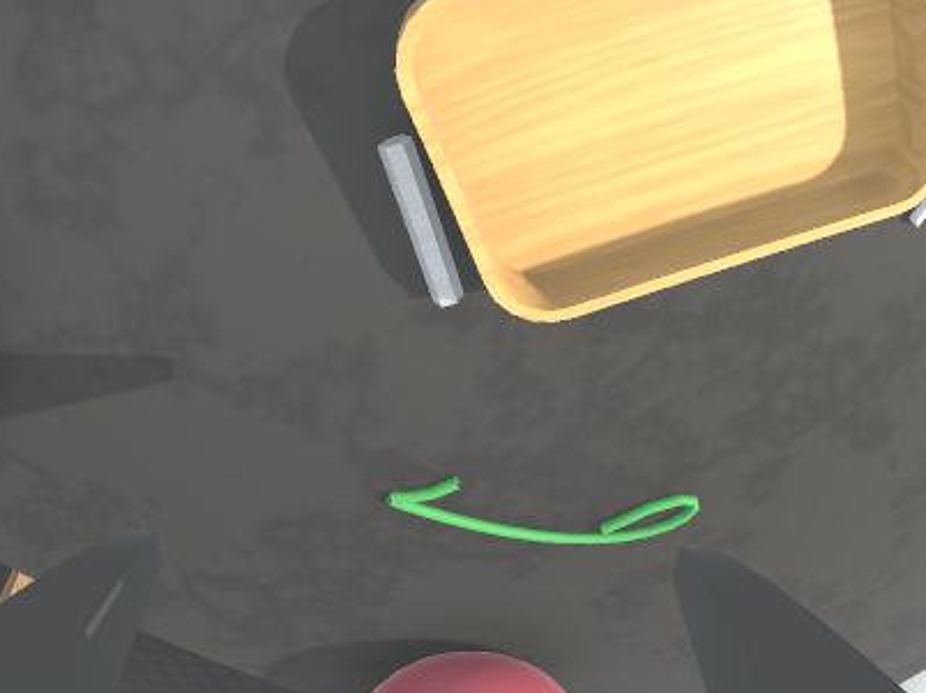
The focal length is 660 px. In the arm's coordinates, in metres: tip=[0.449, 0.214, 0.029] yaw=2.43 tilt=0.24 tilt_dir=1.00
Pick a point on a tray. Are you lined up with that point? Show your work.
Tray: pixel (682, 93)
Where the gripper would land: (413, 271)
Error right in the picture ~ 0.068 m
Error up in the picture ~ 0.057 m
Picture right, in the arm's axes = (cos(yaw), sin(yaw)) = (cos(2.43), sin(2.43)) = (-0.757, 0.653)
Picture up, in the arm's axes = (-sin(yaw), cos(yaw)) = (-0.653, -0.757)
Move = error right * picture right + error up * picture up = 0.068 * (-0.757, 0.653) + 0.057 * (-0.653, -0.757) = (-0.089, 0.001) m
Target = tip + move = (0.449, 0.214) + (-0.089, 0.001) = (0.360, 0.215) m
Distance to move = sqrt((-0.089)**2 + 0.001**2) = 0.089 m
Lined up (within 0.02 m)? 0.089 >= 0.02, so no
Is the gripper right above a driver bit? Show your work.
Driver bit: pixel (420, 217)
Where the gripper would land: (413, 271)
Error right in the picture ~ 0.002 m
Error up in the picture ~ 0.020 m
Picture right, in the arm's axes = (cos(yaw), sin(yaw)) = (cos(2.43), sin(2.43)) = (-0.757, 0.653)
Picture up, in the arm's axes = (-sin(yaw), cos(yaw)) = (-0.653, -0.757)
Move = error right * picture right + error up * picture up = 0.002 * (-0.757, 0.653) + 0.020 * (-0.653, -0.757) = (-0.015, -0.014) m
Target = tip + move = (0.449, 0.214) + (-0.015, -0.014) = (0.434, 0.200) m
Distance to move = sqrt((-0.015)**2 + (-0.014)**2) = 0.021 m
Lined up (within 0.02 m)? 0.021 >= 0.02, so no
